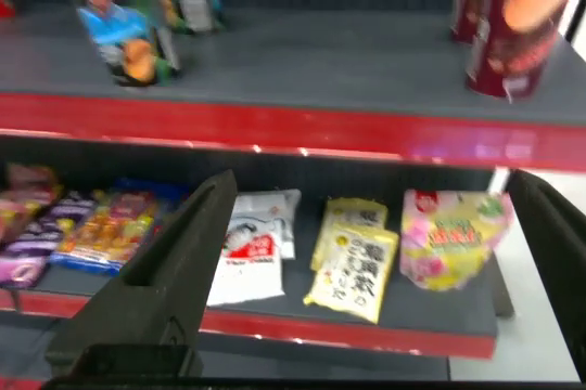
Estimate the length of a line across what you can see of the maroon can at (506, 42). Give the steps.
Actual size: about 6.4 cm
Edge pixels: (475, 34), (550, 53)
Size in the image = sqrt((550 - 475)^2 + (53 - 34)^2) = 77 px
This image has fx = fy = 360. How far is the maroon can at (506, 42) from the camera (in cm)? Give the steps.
Depth = focal length * actual size / size in the image = 360 * 6.4 / 77 = 29.9 cm
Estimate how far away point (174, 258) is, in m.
0.087
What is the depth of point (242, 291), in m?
0.649
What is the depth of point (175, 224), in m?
0.095
